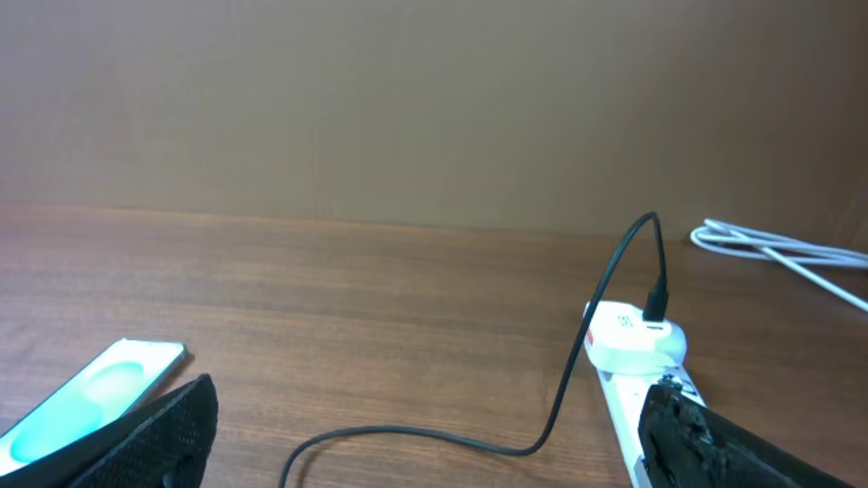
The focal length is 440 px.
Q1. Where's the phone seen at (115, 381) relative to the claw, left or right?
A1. left

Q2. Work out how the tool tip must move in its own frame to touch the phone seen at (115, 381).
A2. left: 245 millimeters, down: 167 millimeters, forward: 189 millimeters

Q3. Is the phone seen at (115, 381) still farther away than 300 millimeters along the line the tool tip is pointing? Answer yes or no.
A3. no

